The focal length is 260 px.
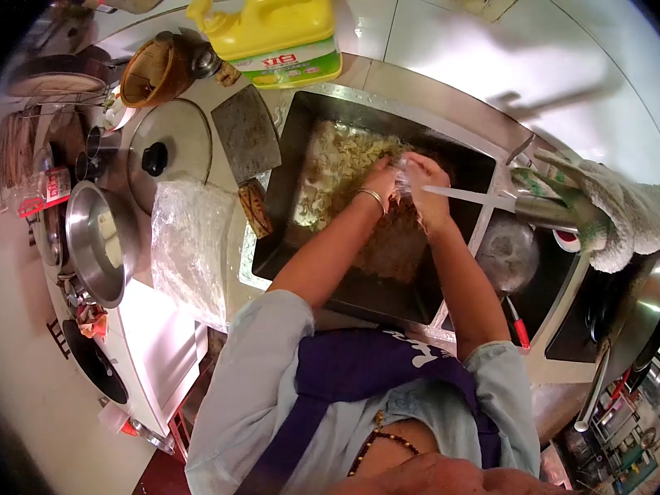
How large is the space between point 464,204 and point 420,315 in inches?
9.75

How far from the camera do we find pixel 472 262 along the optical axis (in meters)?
0.336

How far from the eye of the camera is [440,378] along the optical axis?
0.242 meters

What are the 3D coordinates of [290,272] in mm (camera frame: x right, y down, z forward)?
(-53, 33, 332)

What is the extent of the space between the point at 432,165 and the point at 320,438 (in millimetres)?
400

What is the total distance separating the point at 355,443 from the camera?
0.162 meters

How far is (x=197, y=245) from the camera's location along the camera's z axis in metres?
0.476

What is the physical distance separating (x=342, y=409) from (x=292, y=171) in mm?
537

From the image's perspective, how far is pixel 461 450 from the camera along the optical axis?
147 millimetres

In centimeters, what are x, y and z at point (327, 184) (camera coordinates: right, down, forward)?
(-0.8, -15.2, 60.0)

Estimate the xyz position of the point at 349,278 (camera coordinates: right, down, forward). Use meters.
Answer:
(0.048, 0.076, 0.614)

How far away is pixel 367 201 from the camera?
1.325 feet

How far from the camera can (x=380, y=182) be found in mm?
414

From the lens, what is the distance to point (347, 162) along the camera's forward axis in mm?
568

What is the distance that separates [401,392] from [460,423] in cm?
7.5

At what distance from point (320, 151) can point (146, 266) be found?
53.0 cm

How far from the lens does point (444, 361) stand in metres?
0.257
